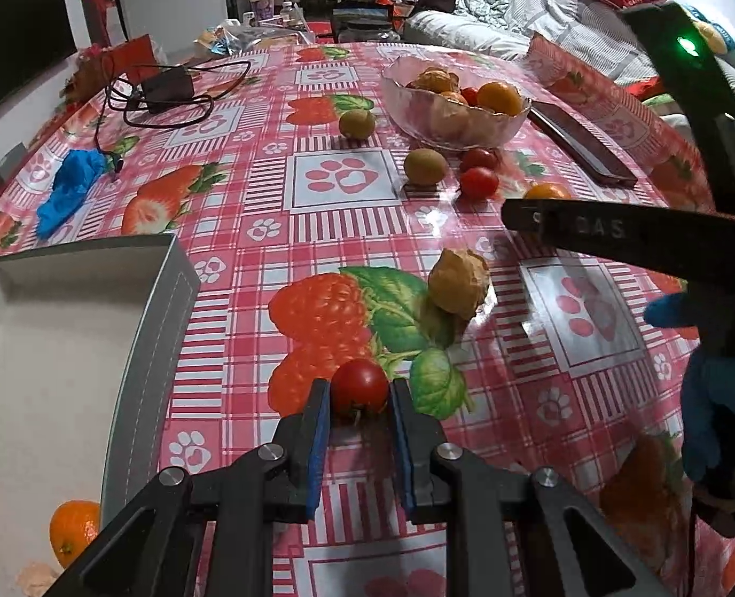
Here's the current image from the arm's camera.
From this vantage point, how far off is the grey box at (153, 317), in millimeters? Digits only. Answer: 105
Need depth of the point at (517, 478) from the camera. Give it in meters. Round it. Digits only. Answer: 0.07
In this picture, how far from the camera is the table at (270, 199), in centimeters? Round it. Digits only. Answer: 19
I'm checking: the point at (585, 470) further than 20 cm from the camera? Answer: No.
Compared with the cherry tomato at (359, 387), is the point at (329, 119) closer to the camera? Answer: No.
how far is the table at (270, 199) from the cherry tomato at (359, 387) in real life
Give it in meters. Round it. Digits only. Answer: 0.14
